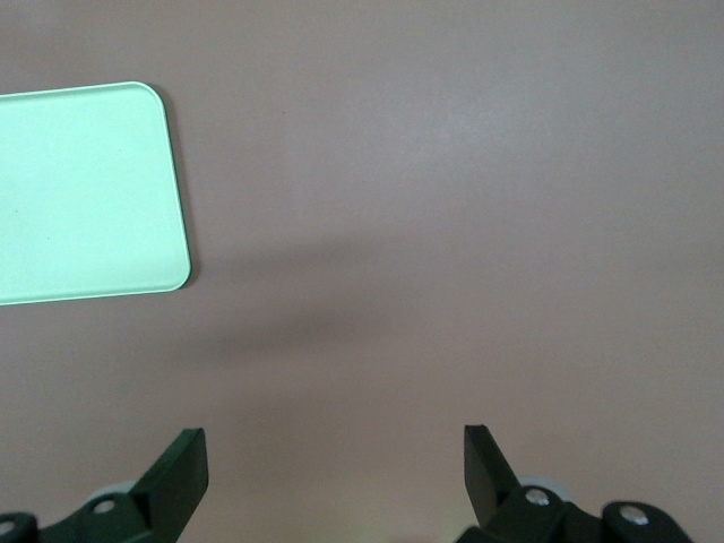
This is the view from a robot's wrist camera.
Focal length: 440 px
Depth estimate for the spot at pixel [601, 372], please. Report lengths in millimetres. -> 595 mm
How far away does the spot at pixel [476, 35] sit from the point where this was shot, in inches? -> 20 in
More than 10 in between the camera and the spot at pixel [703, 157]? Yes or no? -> yes
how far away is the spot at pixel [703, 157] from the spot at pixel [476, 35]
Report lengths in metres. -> 0.32 m
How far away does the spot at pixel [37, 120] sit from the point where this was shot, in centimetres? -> 55 cm
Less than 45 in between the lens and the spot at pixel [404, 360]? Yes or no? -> yes
